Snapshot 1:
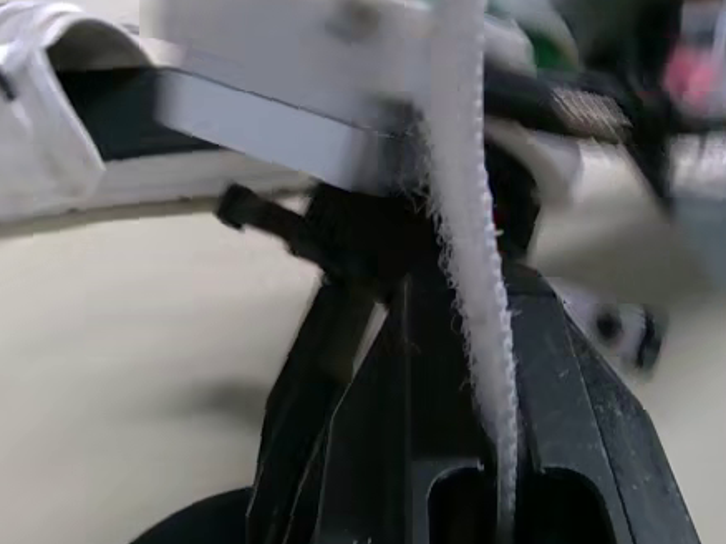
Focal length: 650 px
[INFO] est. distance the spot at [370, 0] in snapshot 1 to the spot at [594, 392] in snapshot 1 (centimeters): 7
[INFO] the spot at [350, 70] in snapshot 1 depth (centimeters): 9
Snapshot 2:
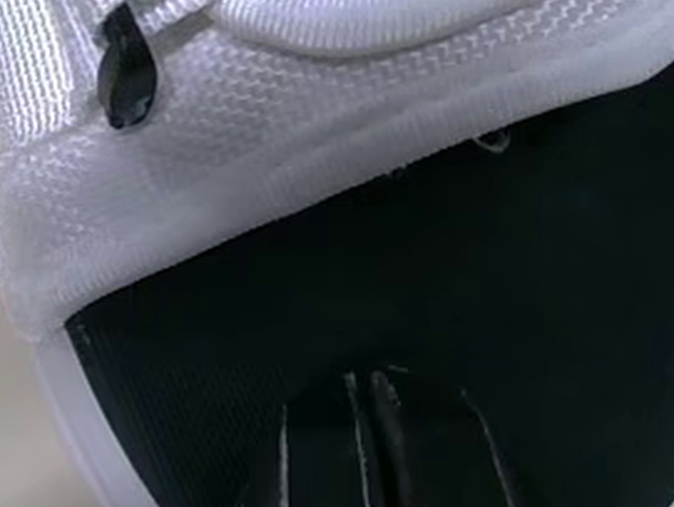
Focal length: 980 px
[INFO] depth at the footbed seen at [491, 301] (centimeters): 11
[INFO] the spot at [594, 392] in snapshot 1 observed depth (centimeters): 6
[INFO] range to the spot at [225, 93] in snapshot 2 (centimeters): 9
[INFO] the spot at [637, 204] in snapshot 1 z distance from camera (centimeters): 27
